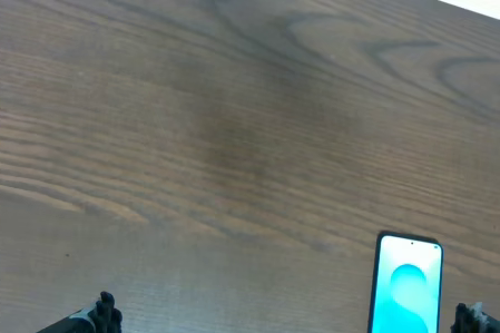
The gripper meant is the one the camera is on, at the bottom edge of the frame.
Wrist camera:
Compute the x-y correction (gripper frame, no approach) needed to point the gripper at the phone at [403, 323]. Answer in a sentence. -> The in-plane displacement from the gripper axis to the phone at [403, 323] amounts to 11.9 cm right and 20.8 cm down.
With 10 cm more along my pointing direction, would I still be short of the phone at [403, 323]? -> yep
